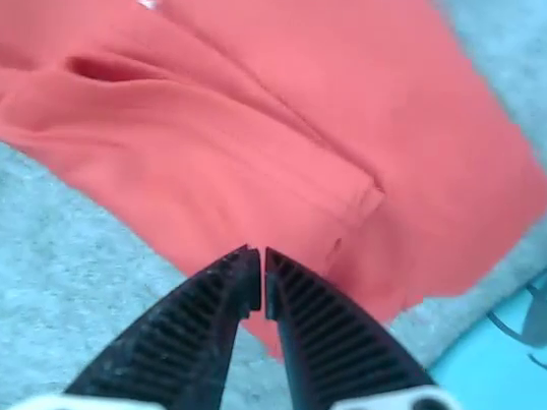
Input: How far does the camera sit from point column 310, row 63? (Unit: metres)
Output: around 0.153 metres
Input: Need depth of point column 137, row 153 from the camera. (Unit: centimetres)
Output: around 15.8 centimetres
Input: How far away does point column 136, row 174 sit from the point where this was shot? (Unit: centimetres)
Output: around 16.0 centimetres
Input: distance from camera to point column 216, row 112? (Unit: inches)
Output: around 6.0 inches
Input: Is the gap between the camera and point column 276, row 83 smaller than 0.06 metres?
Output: no
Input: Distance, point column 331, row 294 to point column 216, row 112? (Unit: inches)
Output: around 2.9 inches
